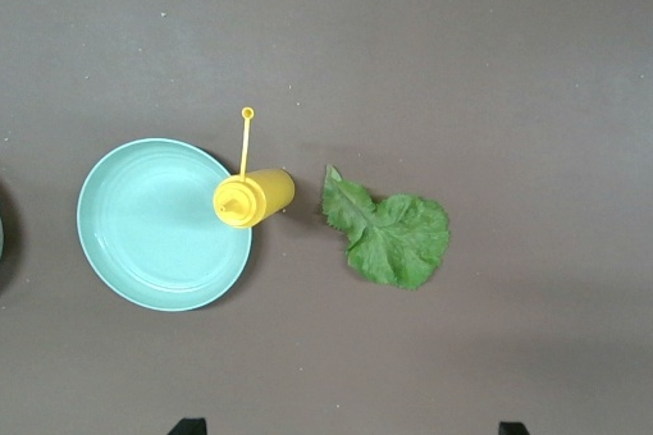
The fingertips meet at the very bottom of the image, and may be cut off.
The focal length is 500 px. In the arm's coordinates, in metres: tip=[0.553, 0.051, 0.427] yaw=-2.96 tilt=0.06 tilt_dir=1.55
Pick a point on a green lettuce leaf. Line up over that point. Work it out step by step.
Green lettuce leaf: pixel (396, 234)
Where the gripper would land: (381, 242)
Error right in the image ≈ 0.018 m
Error up in the image ≈ 0.008 m
Image right, in the arm's axes = (cos(yaw), sin(yaw)) = (cos(-2.96), sin(-2.96)) = (-0.984, -0.181)
Image up, in the arm's axes = (-sin(yaw), cos(yaw)) = (0.181, -0.984)
Move = error right × image right + error up × image up = 0.018 × (-0.984, -0.181) + 0.008 × (0.181, -0.984) = (-0.016, -0.011) m
Goal = tip + move = (0.553, 0.051) + (-0.016, -0.011) = (0.537, 0.040) m
Distance to move = √((-0.016)² + (-0.011)²) = 0.019 m
Lined up before the move (within 0.02 m)? 0.019 < 0.02, so yes
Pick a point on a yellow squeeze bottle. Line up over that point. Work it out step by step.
Yellow squeeze bottle: pixel (246, 198)
Where the gripper would land: (381, 242)
Error right in the image ≈ -0.112 m
Error up in the image ≈ 0.060 m
Image right, in the arm's axes = (cos(yaw), sin(yaw)) = (cos(-2.96), sin(-2.96)) = (-0.984, -0.181)
Image up, in the arm's axes = (-sin(yaw), cos(yaw)) = (0.181, -0.984)
Move = error right × image right + error up × image up = -0.112 × (-0.984, -0.181) + 0.060 × (0.181, -0.984) = (0.121, -0.039) m
Goal = tip + move = (0.553, 0.051) + (0.121, -0.039) = (0.674, 0.012) m
Distance to move = √(0.121² + (-0.039)²) = 0.127 m
Lined up before the move (within 0.02 m)? 0.127 ≥ 0.02, so no
